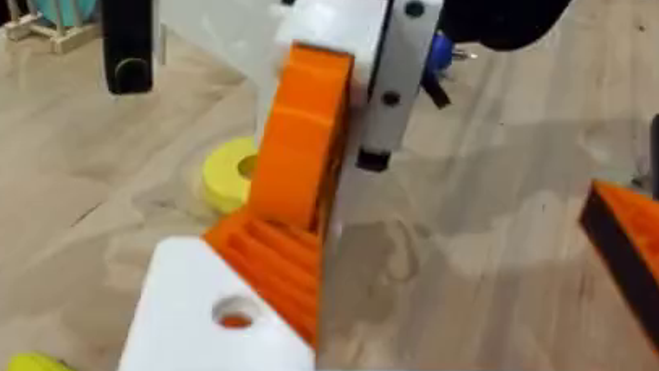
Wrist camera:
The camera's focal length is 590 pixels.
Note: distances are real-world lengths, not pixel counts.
the spot at pixel (549,307) → the spot at pixel (94,344) length: 10.9 inches.
line length the spot at pixel (518,217) to the spot at pixel (541,336): 4.3 inches.
nearer to lens (the spot at pixel (541,336) / the spot at pixel (60,67)): The spot at pixel (541,336).
